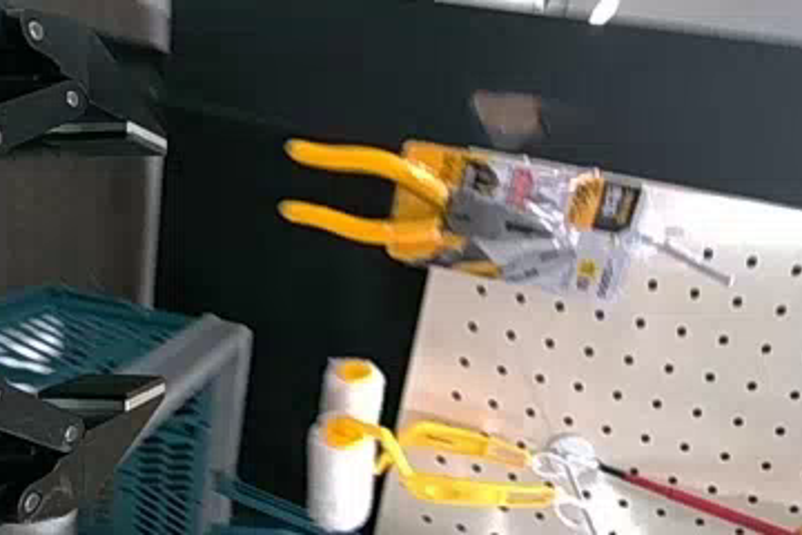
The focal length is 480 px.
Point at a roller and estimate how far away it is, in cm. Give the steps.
Position in the image: (346, 469)
Opposite edges: (308, 472), (373, 472)
Span in the image = 373 - 308 = 65 px
Real span ≈ 4.2 cm
Distance from the camera = focal length * real span / span in the image = 480 * 4.2 / 65 = 31.0 cm
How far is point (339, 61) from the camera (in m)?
0.40
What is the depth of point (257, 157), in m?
0.43
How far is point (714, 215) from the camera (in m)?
0.33
